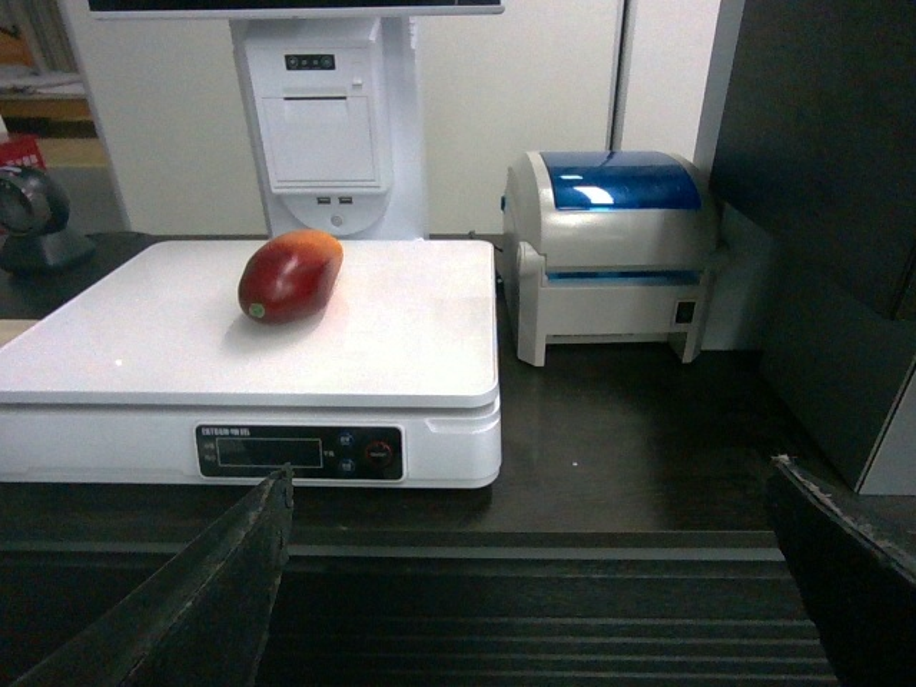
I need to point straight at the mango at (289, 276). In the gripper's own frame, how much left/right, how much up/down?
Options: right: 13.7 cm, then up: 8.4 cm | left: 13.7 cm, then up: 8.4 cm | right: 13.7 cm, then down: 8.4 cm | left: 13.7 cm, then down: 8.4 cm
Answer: left: 13.7 cm, then down: 8.4 cm
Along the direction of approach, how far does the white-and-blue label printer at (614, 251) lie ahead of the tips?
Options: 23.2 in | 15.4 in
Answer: 15.4 in
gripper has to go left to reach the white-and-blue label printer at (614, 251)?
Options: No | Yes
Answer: No
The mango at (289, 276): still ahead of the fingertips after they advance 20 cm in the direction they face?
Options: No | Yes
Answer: Yes
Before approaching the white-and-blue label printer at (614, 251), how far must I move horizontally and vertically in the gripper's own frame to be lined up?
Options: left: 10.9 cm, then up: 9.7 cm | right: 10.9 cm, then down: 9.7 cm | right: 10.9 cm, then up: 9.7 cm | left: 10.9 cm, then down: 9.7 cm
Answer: right: 10.9 cm, then down: 9.7 cm
